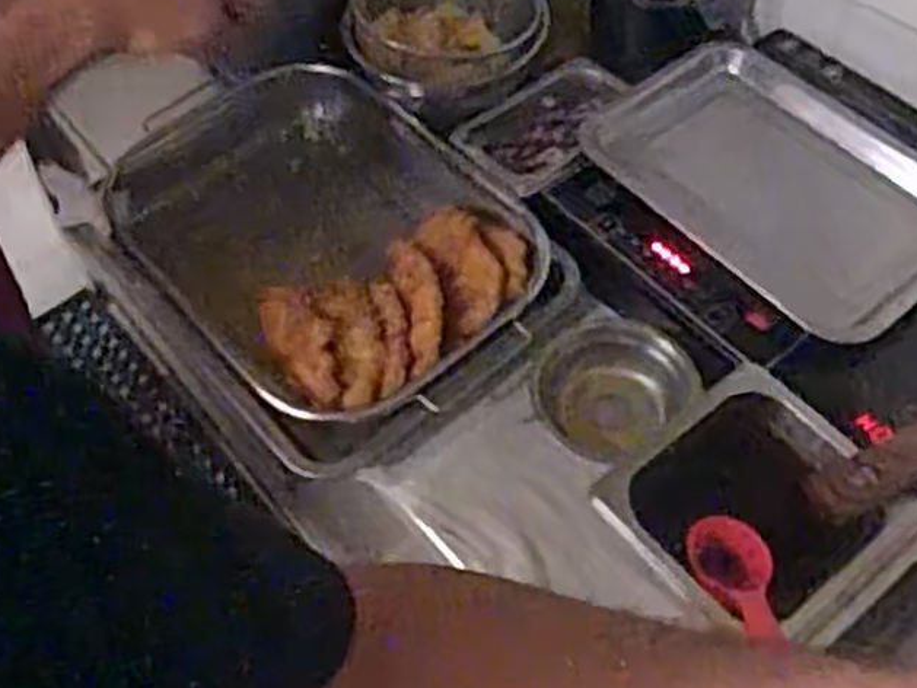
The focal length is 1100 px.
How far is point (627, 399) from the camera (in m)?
0.852
